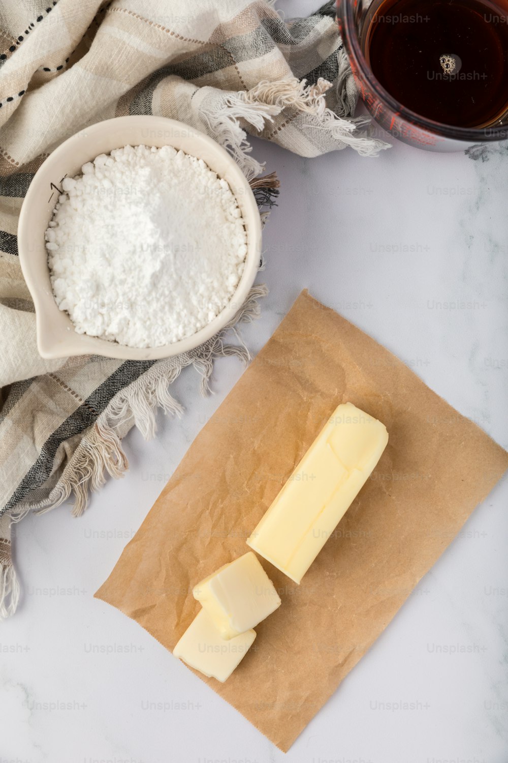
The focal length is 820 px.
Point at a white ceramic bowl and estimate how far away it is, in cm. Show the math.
Pixel: (47, 198)
Endpoints: (38, 347), (196, 129)
Span in the image = √((196 − 38)² + (347 − 129)²) = 269 px
Real span ≈ 13.5 cm
Distance = focal length × real span / span in the image = 820 × 13.5 / 269 = 41.2 cm
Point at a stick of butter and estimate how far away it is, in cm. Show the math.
Pixel: (320, 491)
Endpoints: (273, 563), (367, 415)
Span in the image = √((367 − 273)² + (563 − 415)²) = 175 px
Real span ≈ 9.5 cm
Distance = focal length × real span / span in the image = 820 × 9.5 / 175 = 44.5 cm
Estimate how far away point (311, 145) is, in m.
0.46
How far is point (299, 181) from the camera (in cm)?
47.9
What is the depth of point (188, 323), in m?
0.42
